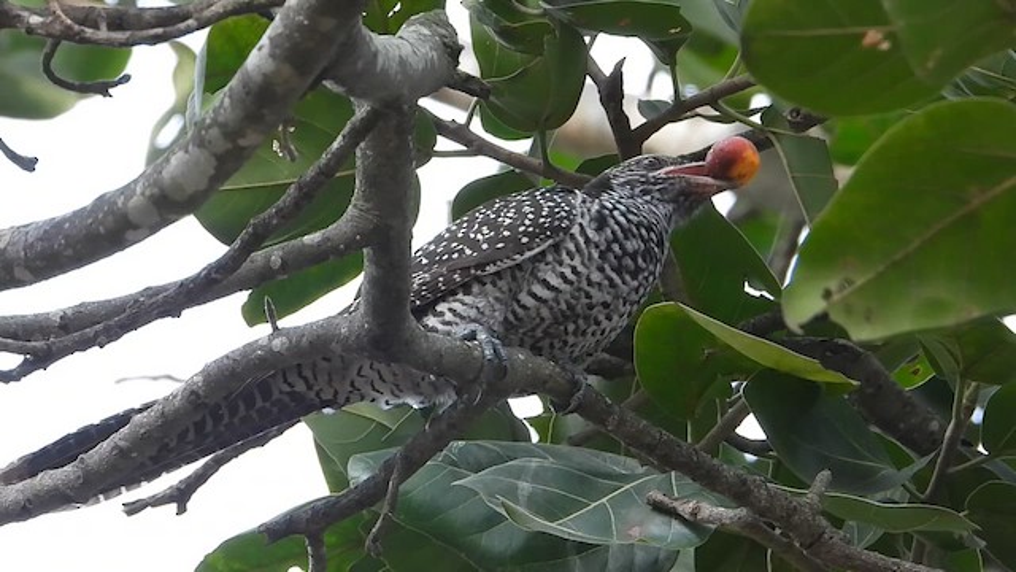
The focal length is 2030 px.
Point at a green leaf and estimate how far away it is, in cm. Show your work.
Location: (588, 501)
Edge pixels: (461, 482), (708, 529)
Apparent size = √((708 − 461)² + (529 − 482)²) = 251 px
Actual size ≈ 13.5 cm
Depth = focal length × actual size / apparent size = 2030 × 13.5 / 251 = 109.2 cm
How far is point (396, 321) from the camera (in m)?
0.98
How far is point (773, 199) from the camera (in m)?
1.48
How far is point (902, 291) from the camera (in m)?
0.78
